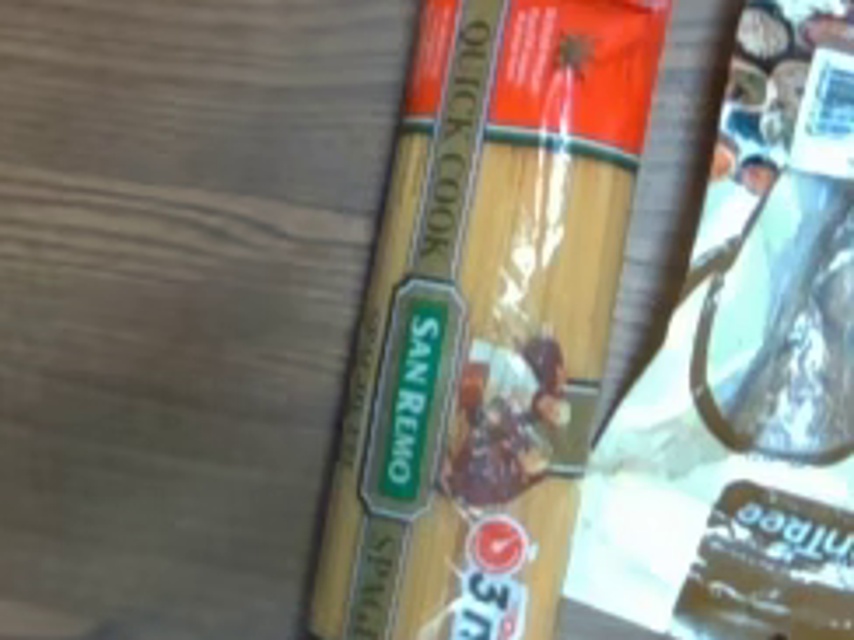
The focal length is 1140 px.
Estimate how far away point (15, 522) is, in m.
0.428
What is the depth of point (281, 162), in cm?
41.4
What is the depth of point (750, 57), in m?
0.375
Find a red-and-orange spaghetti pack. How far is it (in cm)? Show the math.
Pixel: (470, 410)
Edge pixels: (348, 385), (592, 432)
Apparent span = √((592 - 348)² + (432 - 385)²) = 248 px
Real span ≈ 8.3 cm
Distance = focal length · real span / apparent span = 1140 · 8.3 / 248 = 38.2 cm
